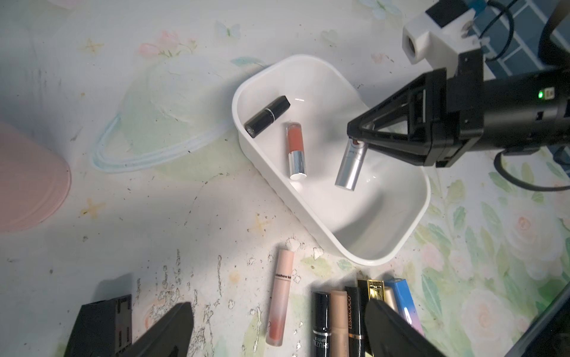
Question: Give the lateral move that would center the gripper on the pale pink gloss tube.
Answer: 0.004 m right.

Question: Along the gripper's pointing direction, would the pale pink gloss tube lie beyond a 0.2 m advance? Yes or no?
Answer: No.

